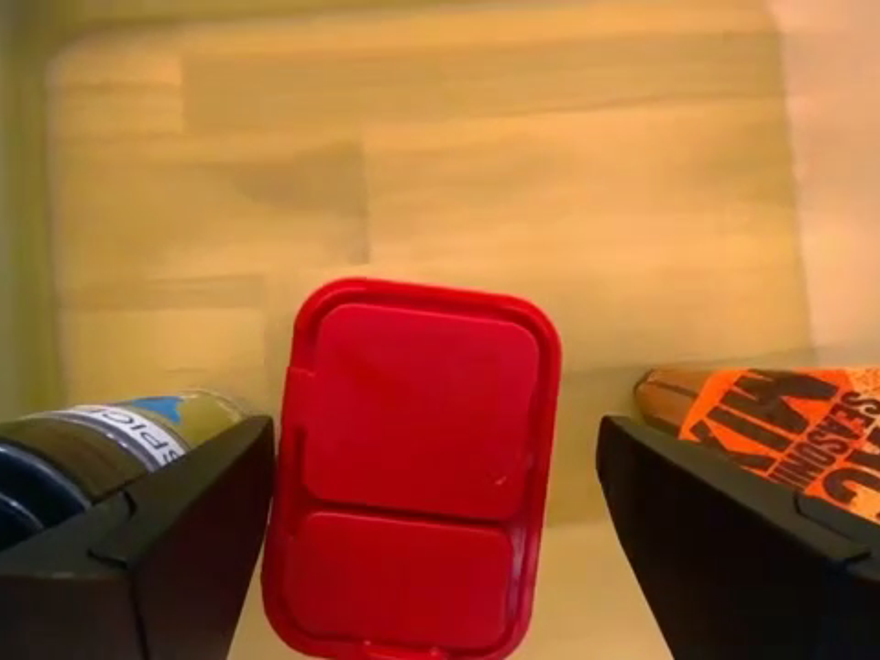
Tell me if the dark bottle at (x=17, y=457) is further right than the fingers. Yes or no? no
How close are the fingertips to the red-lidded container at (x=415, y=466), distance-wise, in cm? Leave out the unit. 1.1
